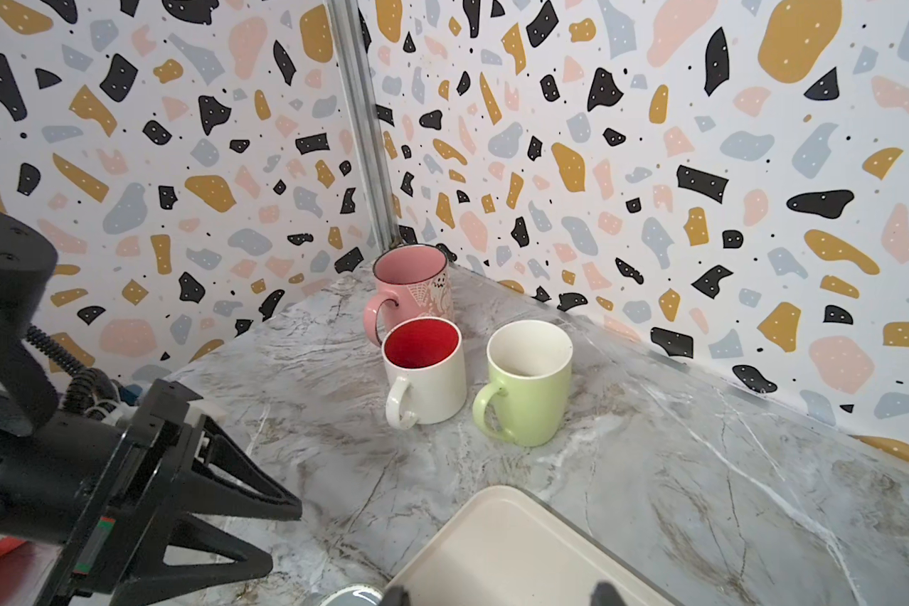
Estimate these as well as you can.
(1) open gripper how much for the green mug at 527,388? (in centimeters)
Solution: It's about 7.9 cm across.
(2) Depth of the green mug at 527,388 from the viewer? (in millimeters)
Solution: That's 434 mm.
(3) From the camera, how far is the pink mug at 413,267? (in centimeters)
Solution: Approximately 58.2 cm.
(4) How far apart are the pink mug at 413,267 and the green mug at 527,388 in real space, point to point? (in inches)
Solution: Roughly 9.2 in in a straight line.
